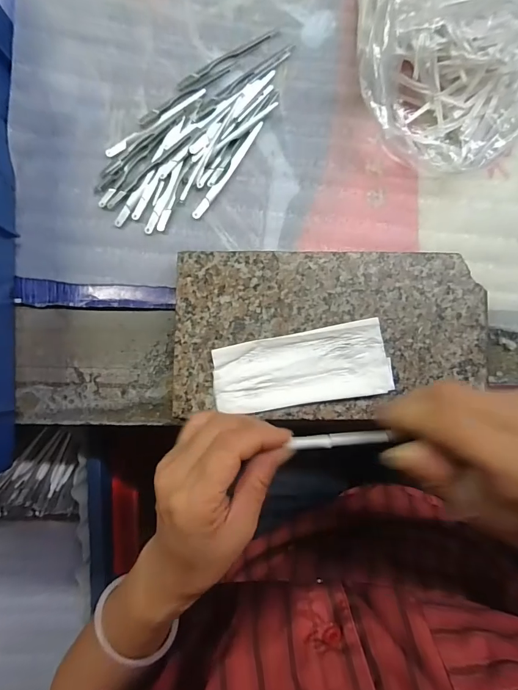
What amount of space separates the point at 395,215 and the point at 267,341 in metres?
0.161

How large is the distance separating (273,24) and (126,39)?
0.133 metres

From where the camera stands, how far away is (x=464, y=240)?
1.078ft

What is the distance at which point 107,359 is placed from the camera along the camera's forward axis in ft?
1.088

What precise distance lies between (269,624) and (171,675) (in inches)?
3.09

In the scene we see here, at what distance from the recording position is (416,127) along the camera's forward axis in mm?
332

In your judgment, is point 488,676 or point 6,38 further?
point 6,38

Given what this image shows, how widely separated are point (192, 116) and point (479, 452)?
33.7 cm

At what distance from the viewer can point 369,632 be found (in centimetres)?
24.4

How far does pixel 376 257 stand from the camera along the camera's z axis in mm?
300

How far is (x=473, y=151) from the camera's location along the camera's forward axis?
31.4cm

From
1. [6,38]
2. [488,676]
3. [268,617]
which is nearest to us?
[488,676]

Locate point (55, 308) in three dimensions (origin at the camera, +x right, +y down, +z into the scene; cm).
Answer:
(-17.9, -3.2, 33.3)

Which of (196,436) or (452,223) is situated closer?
(196,436)

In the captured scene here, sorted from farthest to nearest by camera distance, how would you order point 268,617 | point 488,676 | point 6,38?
point 6,38 > point 268,617 > point 488,676

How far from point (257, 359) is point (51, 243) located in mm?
212

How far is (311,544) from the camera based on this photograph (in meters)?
0.380

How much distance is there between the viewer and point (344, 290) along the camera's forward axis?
29.8 centimetres

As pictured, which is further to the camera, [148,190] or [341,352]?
[148,190]

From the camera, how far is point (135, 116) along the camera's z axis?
34.1 centimetres

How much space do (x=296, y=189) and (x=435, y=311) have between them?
0.157m

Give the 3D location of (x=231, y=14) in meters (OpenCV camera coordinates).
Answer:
(-0.025, -0.298, 0.341)

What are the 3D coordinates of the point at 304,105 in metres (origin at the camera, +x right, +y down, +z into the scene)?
(0.041, -0.214, 0.338)
